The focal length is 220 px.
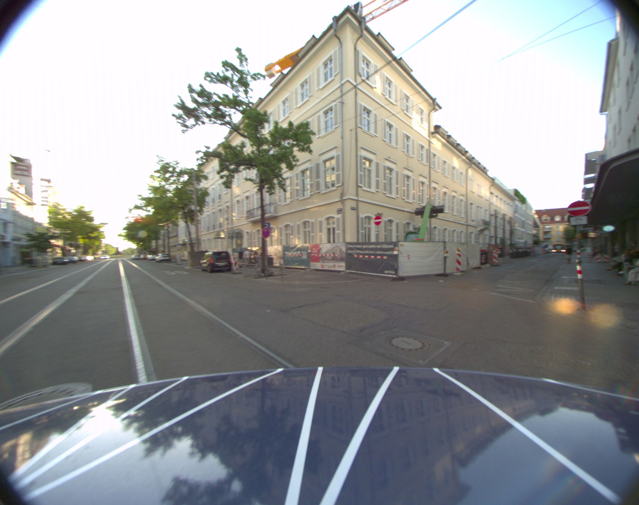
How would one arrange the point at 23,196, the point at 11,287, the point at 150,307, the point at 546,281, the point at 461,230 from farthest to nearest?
the point at 23,196, the point at 461,230, the point at 11,287, the point at 546,281, the point at 150,307

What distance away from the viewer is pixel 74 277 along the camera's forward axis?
16.8 m

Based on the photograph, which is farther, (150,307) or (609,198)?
(609,198)

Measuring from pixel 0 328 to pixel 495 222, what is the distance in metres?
54.1

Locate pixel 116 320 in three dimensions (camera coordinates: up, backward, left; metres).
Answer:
(-1.67, -5.71, 5.19)

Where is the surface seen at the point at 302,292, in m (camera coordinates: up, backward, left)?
(-1.54, -9.20, 0.76)

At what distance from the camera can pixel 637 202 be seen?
10.3 meters

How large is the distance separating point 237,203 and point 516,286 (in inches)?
1081

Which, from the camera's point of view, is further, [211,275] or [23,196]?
[23,196]

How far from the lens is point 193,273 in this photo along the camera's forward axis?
1869cm

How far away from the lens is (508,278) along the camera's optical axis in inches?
467

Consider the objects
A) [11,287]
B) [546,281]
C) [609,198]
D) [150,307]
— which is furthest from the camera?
[11,287]

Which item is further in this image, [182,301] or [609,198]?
[609,198]

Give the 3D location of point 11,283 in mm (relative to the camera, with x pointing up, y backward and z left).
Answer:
(-1791, -13915, 19187)

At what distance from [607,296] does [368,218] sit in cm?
1115

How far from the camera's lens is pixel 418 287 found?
32.1 ft

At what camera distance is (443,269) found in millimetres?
12540

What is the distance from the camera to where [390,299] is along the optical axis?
733 centimetres

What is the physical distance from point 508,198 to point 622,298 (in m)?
54.4

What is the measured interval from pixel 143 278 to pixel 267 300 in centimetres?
1268

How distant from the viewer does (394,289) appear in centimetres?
949

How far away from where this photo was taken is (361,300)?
7.46 metres

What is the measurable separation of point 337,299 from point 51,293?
42.0 ft
